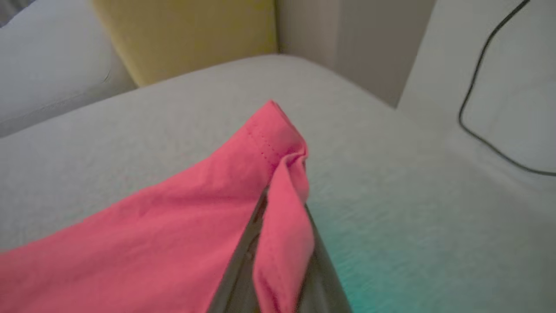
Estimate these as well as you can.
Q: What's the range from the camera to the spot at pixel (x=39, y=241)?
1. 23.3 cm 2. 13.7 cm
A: 2.
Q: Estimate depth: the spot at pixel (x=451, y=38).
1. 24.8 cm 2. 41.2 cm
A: 2.
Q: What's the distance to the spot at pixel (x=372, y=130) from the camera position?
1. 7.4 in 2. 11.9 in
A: 1.
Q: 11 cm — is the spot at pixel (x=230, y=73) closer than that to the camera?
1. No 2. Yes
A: 1.
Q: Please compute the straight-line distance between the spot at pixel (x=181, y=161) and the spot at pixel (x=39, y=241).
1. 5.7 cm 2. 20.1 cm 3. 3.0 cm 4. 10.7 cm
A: 4.
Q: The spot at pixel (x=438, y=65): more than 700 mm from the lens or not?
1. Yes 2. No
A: 2.
